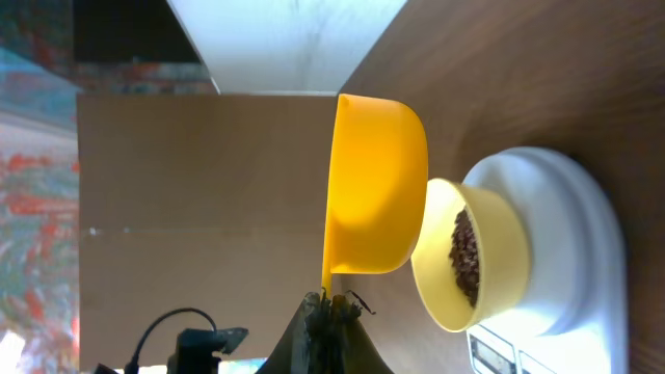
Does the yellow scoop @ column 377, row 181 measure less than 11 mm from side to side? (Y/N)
N.
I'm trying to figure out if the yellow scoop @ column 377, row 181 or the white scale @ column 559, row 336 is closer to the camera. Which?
The yellow scoop.
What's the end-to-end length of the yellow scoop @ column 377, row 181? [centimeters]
5.4 cm.
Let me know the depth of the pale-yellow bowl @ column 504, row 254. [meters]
0.219 m.
